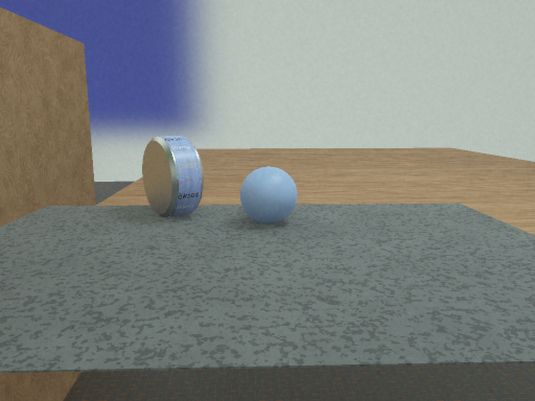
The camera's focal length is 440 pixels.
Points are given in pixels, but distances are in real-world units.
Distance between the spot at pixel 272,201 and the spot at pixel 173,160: 10 cm
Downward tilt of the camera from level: 11 deg
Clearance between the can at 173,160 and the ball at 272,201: 4 cm
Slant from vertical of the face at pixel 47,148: 0 deg
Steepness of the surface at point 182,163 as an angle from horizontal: 66 deg
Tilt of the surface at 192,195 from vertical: 22 deg
